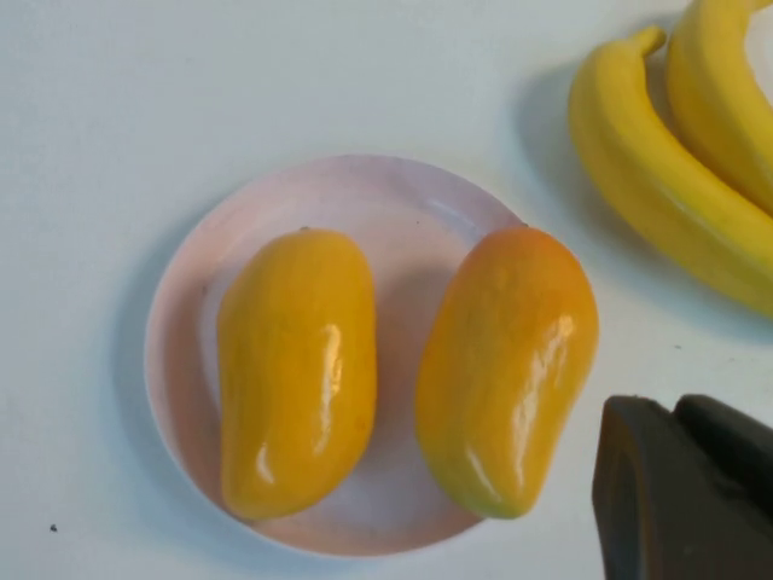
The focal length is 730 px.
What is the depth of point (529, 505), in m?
0.253
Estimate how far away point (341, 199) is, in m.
0.359
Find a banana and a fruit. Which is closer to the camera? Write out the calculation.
Banana: at (664, 192), depth ≈ 32.2 cm
Fruit: at (513, 337), depth ≈ 26.1 cm
Depths: 26.1 < 32.2
Answer: fruit
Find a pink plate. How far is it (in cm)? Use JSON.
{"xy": [414, 216], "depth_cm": 35.8}
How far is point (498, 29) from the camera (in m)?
0.406
